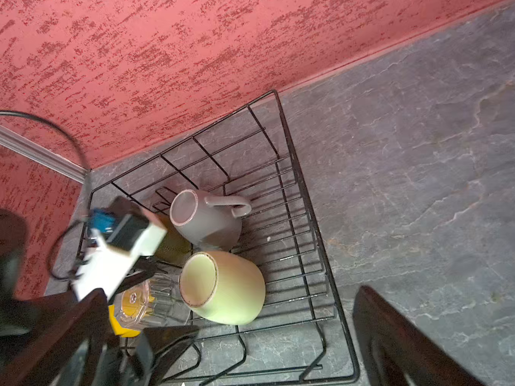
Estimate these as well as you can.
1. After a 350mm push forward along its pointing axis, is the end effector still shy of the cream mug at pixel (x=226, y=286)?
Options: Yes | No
No
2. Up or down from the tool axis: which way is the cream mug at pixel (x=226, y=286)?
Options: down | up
down
